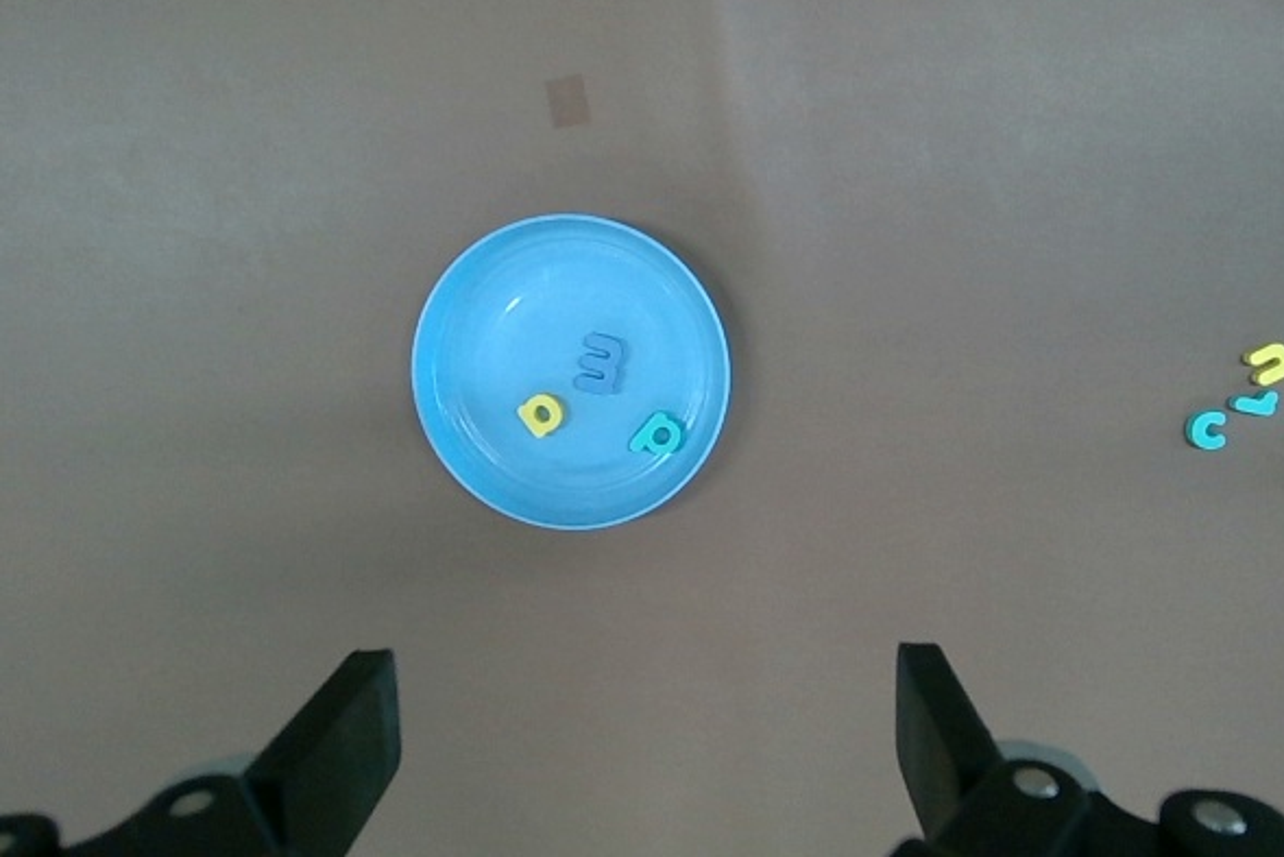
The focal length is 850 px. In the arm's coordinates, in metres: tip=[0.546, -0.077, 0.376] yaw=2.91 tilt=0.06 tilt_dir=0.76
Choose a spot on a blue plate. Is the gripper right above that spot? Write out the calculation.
Blue plate: pixel (563, 306)
Where the gripper would land: (707, 362)
Error right in the picture ≈ -0.091 m
Error up in the picture ≈ 0.036 m
Picture right, in the arm's axes = (cos(yaw), sin(yaw)) = (cos(2.91), sin(2.91)) = (-0.973, 0.230)
Picture up, in the arm's axes = (-sin(yaw), cos(yaw)) = (-0.230, -0.973)
Move = error right · picture right + error up · picture up = -0.091 · (-0.973, 0.230) + 0.036 · (-0.230, -0.973) = (0.080, -0.056) m
New position = tip + move = (0.546, -0.077) + (0.080, -0.056) = (0.626, -0.133) m
Length of the move = √(0.080² + (-0.056)²) = 0.098 m
Lined up (within 0.02 m)? 0.098 ≥ 0.02, so no
